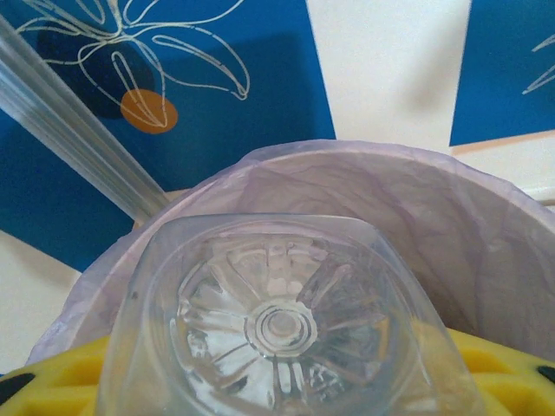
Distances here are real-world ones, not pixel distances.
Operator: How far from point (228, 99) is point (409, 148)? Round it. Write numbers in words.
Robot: twenty-two centimetres
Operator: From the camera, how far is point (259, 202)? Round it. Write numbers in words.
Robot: twenty-four centimetres
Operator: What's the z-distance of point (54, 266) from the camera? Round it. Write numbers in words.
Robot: thirty-four centimetres
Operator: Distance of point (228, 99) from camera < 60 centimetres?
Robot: yes
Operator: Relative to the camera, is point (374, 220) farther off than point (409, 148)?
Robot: yes
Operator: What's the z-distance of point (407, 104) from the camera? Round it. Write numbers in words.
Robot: thirty-four centimetres
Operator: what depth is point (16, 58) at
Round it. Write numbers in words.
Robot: thirty centimetres
